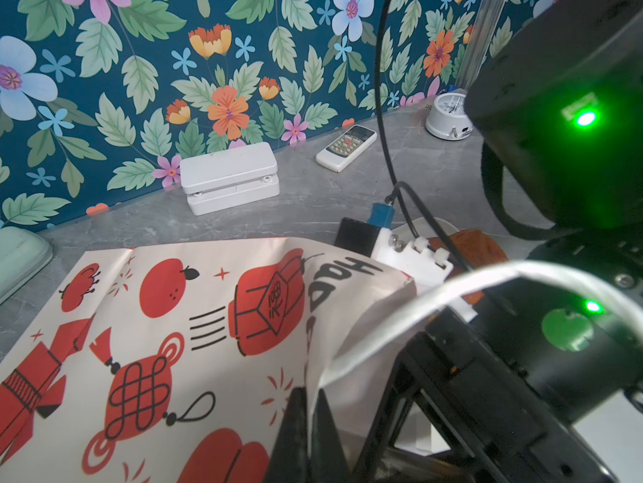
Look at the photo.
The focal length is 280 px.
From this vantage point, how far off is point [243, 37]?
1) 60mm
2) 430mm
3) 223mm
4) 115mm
2
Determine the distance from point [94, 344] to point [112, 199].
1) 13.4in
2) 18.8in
1
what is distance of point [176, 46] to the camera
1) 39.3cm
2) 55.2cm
1
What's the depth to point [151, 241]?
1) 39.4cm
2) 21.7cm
1
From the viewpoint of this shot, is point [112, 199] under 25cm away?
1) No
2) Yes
1
